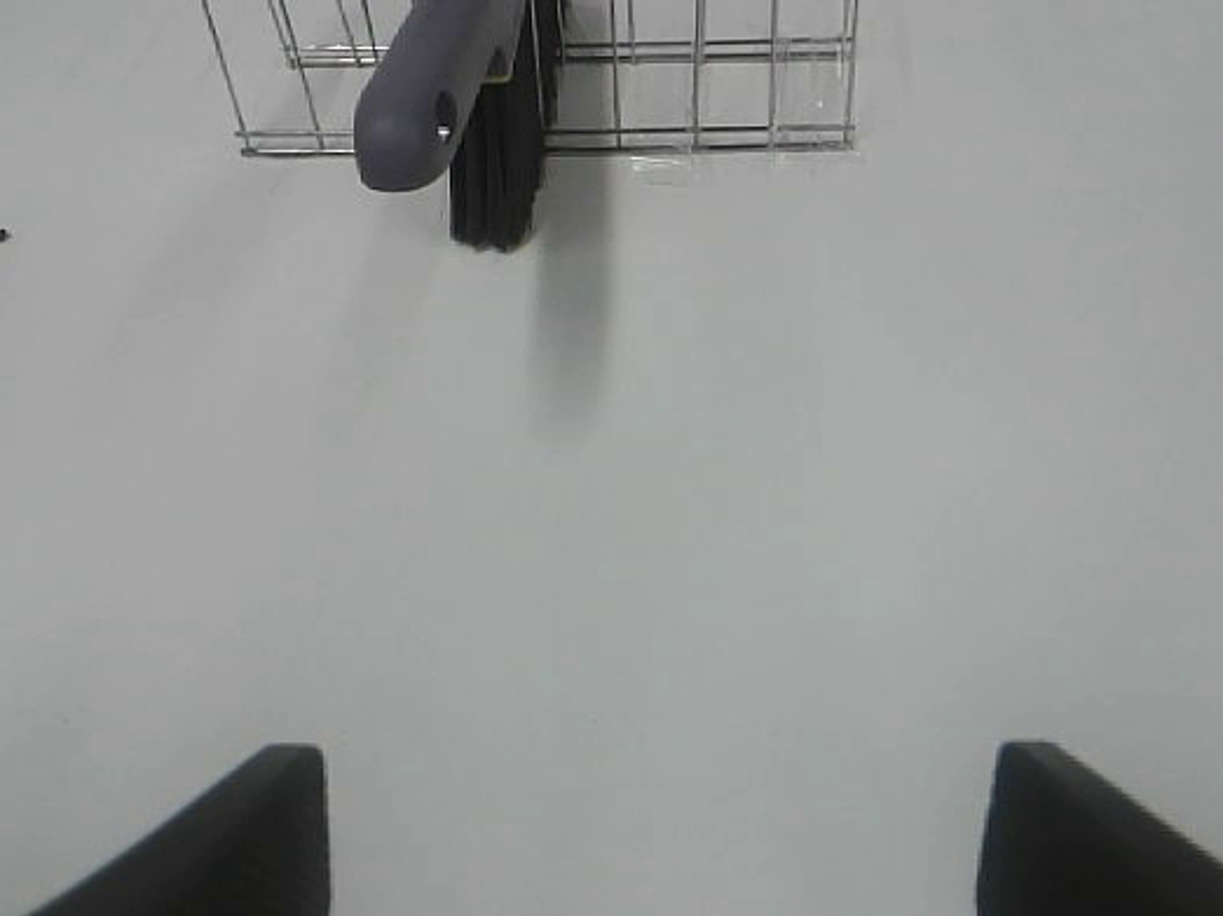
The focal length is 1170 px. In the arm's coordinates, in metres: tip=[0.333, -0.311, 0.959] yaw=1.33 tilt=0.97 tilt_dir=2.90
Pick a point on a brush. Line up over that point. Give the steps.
Brush: pixel (455, 80)
Going straight down, the gripper lands: below the image
Offset right in the image ≈ -0.058 m
Offset up in the image ≈ 0.286 m
Image right, in the arm's axes = (cos(yaw), sin(yaw)) = (cos(1.33), sin(1.33)) = (0.238, 0.971)
Image up, in the arm's axes = (-sin(yaw), cos(yaw)) = (-0.971, 0.238)
Move = offset right * image right + offset up * image up = -0.058 * (0.238, 0.971) + 0.286 * (-0.971, 0.238) = (-0.292, 0.012) m
New position = tip + move = (0.333, -0.311) + (-0.292, 0.012) = (0.041, -0.299) m
Length of the move = sqrt((-0.292)^2 + 0.012^2) = 0.292 m
Lined up before moving (within 0.02 m)? 0.292 >= 0.02, so no
